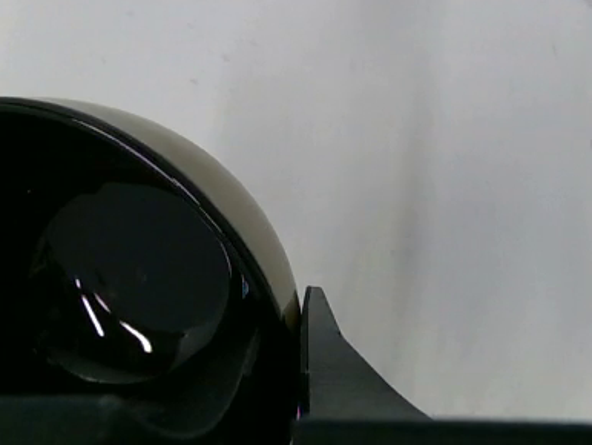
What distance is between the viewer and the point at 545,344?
394 mm

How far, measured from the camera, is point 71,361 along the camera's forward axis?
18.3cm

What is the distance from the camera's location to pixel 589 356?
38.3 centimetres

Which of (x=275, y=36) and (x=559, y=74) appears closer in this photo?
(x=559, y=74)

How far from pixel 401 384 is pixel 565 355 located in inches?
4.39

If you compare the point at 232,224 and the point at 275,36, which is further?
the point at 275,36

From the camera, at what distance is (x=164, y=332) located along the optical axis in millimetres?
184

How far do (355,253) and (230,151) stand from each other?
0.147 meters

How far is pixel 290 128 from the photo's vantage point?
0.507m

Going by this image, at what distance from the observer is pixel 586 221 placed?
0.405 m

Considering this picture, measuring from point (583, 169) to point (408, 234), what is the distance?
0.428 feet

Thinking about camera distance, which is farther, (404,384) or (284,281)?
(404,384)

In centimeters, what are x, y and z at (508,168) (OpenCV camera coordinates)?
(15.5, -4.0, 43.4)

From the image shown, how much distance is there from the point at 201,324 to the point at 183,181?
7.5 centimetres

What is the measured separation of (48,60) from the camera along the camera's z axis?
631 mm

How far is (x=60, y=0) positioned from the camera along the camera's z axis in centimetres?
64.9

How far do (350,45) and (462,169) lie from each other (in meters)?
0.149

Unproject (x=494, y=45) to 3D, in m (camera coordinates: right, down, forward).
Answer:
(0.155, -0.138, 0.463)

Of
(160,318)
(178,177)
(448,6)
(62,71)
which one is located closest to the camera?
(178,177)

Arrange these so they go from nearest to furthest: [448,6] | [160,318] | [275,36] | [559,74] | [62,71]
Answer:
1. [160,318]
2. [559,74]
3. [448,6]
4. [275,36]
5. [62,71]

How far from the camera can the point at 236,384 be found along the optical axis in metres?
0.086

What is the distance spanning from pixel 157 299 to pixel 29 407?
0.150 meters

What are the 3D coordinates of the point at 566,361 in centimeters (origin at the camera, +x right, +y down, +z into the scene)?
(17.8, 9.1, 38.7)
